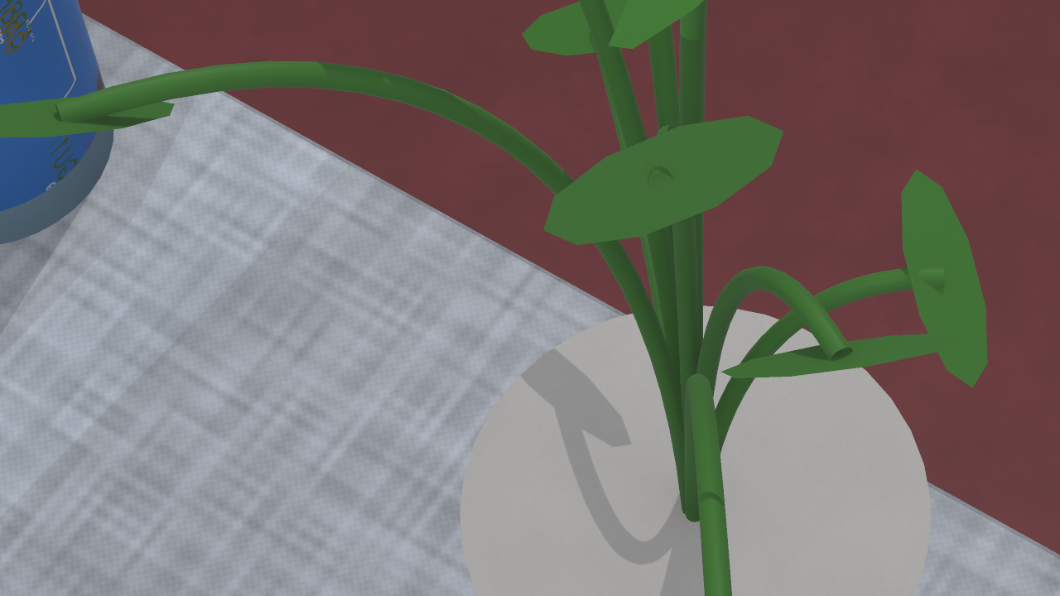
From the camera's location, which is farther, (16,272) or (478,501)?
(16,272)

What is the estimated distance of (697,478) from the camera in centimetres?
43.9

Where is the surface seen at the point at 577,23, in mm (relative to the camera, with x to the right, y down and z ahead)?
(10, -57, 598)

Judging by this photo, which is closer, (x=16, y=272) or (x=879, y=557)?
(x=879, y=557)

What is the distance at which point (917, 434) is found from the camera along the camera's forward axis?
1.741 m

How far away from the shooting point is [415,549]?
704 millimetres

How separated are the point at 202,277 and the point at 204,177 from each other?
31mm

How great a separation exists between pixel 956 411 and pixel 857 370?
1.144m

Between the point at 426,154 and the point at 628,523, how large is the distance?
1273mm

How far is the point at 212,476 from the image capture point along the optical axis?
0.717m

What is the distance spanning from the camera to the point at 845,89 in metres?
1.874

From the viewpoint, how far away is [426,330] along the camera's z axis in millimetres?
736

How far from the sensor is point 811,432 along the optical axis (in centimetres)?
61.3

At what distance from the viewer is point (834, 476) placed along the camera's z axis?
1.994 feet

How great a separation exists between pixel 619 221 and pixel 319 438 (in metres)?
0.301

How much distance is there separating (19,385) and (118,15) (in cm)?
123.2

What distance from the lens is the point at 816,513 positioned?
0.603 m

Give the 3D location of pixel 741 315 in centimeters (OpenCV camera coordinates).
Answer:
(4.6, 0.4, 62.9)

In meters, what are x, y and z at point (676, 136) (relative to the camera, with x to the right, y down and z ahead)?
(0.022, -0.024, 0.424)

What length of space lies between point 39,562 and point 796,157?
1188mm
